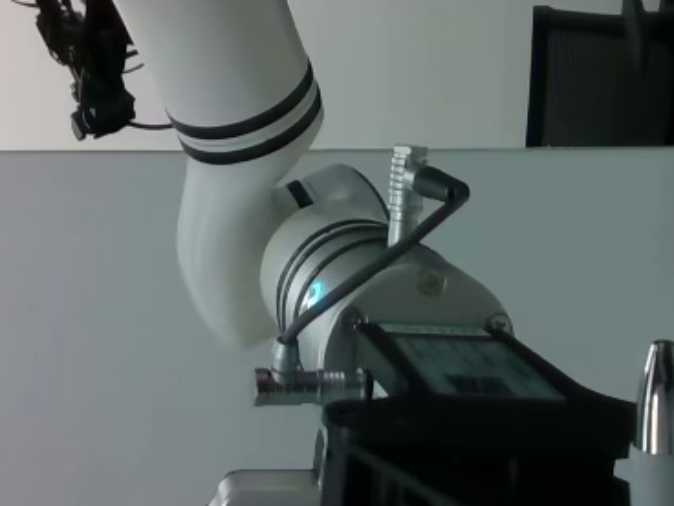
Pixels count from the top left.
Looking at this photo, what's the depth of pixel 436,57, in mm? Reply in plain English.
Pixel 436,57 appears at a camera distance of 2466 millimeters.
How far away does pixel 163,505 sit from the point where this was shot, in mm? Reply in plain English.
Looking through the camera, pixel 163,505 is about 782 millimeters away.
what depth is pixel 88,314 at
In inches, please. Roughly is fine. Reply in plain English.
In camera coordinates, pixel 88,314 has a depth of 30 inches.
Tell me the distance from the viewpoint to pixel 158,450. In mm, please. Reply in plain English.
The estimated depth of pixel 158,450 from the camera is 777 millimeters.
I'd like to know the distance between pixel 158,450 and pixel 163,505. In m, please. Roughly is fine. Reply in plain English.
The estimated distance from pixel 163,505 to pixel 158,450 is 0.04 meters.
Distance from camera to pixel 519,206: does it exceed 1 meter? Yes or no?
No
